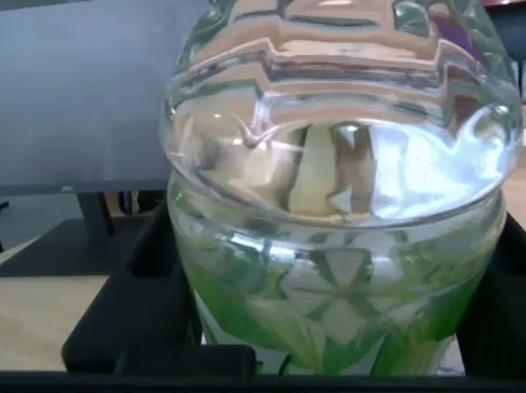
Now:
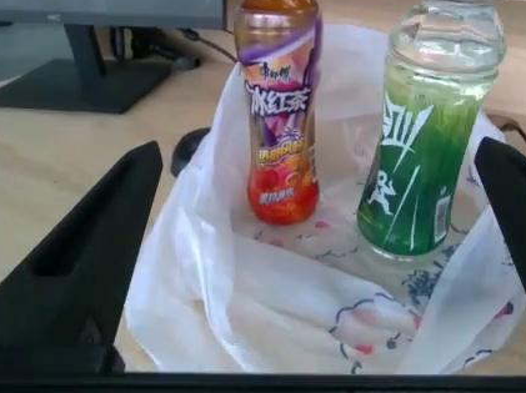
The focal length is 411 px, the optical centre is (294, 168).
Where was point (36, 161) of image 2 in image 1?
[41, 337]
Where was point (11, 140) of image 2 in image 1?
[18, 314]
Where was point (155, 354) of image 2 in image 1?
out of view
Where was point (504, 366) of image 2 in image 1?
out of view
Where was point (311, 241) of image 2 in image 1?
out of view
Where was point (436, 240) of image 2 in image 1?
out of view
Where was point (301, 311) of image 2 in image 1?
out of view
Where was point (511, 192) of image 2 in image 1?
on the gripper
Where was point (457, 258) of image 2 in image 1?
out of view
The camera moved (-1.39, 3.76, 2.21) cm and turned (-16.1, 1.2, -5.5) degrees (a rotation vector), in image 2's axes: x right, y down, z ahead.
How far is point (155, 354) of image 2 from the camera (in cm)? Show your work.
In image 1: out of view, so can't triangulate
Estimated depth ≈ 23.8 cm
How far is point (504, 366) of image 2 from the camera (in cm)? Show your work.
In image 1: out of view, so can't triangulate
Estimated depth ≈ 25.6 cm
